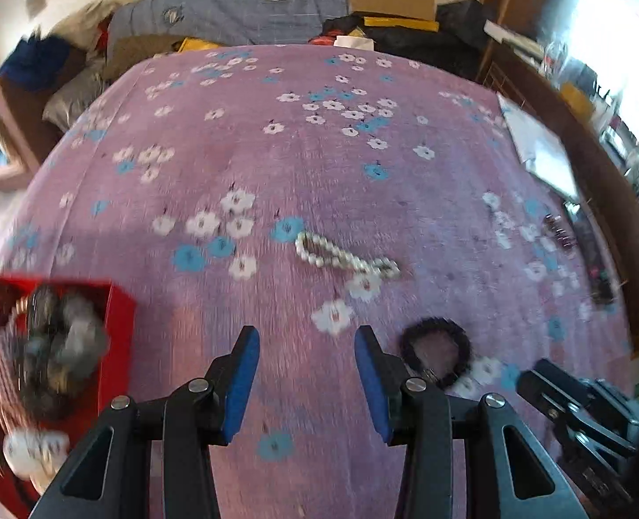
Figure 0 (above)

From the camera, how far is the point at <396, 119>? around 29.3 cm
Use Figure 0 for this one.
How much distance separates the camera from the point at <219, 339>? around 16.2 cm
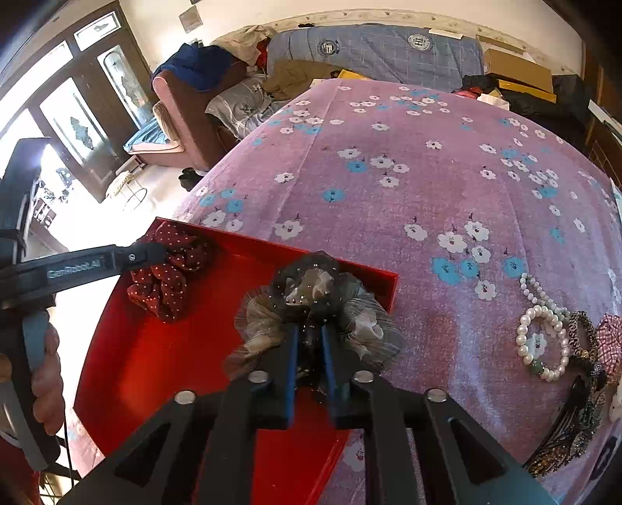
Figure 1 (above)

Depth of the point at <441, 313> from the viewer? around 15.5 cm
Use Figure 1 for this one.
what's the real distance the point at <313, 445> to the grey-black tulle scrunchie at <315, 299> around 10.2 cm
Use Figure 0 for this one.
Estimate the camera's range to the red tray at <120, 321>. around 13.9 cm
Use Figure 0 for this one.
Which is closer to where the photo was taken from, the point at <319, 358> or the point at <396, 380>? the point at <396, 380>
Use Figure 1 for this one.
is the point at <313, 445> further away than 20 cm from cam no
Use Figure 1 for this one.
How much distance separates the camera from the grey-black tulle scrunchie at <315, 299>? around 11.7 cm
